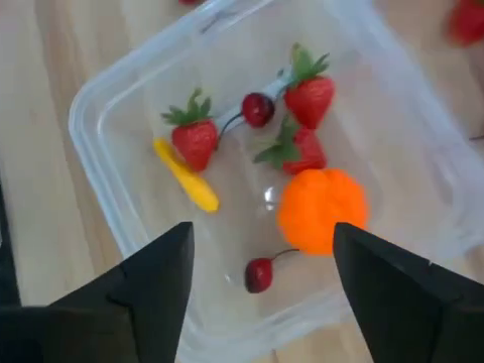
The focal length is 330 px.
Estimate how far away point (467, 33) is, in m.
0.203
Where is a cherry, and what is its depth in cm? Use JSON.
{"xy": [259, 266], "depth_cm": 20.4}
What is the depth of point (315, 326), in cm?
20.9
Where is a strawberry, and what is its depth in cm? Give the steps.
Pixel: (309, 95)
Edges: (303, 125), (315, 62)
Span in pixels = sqrt((315 - 303)^2 + (125 - 62)^2) = 64 px
Actual span ≈ 3.9 cm
Depth = focal length * actual span / span in pixels = 330 * 3.9 / 64 = 20.1 cm
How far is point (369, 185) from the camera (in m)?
0.216
